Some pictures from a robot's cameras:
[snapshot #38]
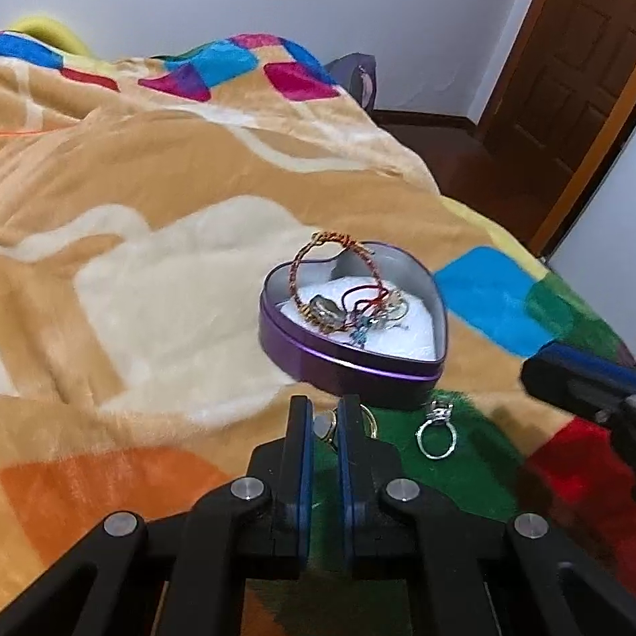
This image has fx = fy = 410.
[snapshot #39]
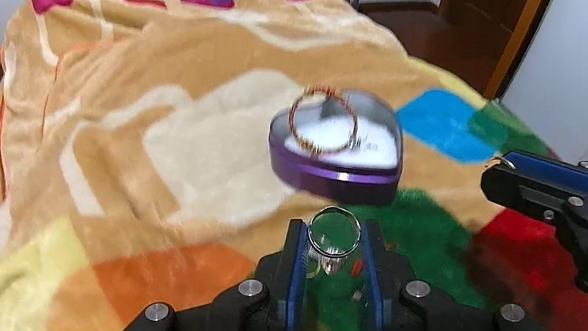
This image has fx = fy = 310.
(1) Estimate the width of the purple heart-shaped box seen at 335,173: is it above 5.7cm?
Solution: Yes
